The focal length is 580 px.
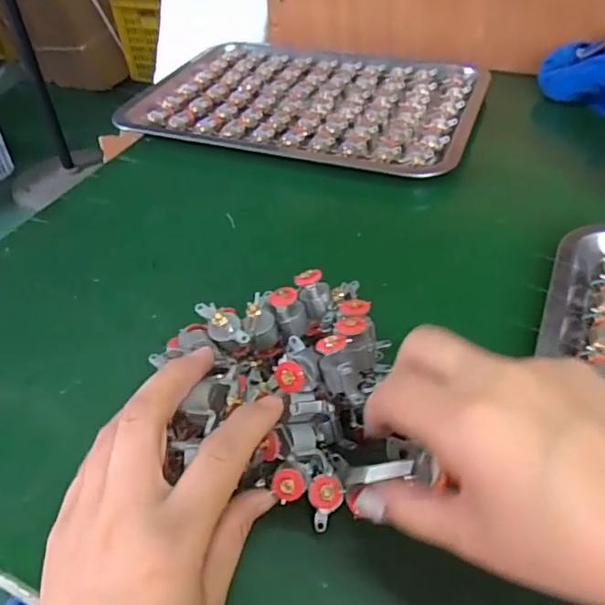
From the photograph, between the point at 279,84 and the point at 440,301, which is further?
the point at 279,84

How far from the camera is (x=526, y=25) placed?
647mm

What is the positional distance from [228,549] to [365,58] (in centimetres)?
60.8

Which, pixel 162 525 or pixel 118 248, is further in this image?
pixel 118 248

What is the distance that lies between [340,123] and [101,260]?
0.891 ft

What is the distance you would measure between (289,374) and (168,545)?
8.8 centimetres

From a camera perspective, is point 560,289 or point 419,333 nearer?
point 419,333

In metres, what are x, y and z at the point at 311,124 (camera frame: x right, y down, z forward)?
(0.009, -0.177, 0.574)

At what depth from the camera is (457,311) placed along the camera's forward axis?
369mm

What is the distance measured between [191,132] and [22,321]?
0.267m

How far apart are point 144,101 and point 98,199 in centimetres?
16.8

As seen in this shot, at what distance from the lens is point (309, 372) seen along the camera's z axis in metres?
0.266

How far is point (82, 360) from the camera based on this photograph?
366mm

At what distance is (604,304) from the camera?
14.21 inches

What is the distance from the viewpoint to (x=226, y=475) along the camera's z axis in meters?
0.219

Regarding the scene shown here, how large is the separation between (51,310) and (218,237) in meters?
0.137

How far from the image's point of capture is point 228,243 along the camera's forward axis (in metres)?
0.457

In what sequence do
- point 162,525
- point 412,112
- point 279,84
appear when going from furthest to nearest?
1. point 279,84
2. point 412,112
3. point 162,525

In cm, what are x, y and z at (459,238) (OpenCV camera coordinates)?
(11.9, -4.9, 43.7)

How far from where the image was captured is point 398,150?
0.525m

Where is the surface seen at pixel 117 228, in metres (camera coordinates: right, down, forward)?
(-0.152, -0.061, 0.473)

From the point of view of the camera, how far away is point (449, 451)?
0.617 feet

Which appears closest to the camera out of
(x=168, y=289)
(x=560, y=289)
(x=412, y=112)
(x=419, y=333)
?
(x=419, y=333)
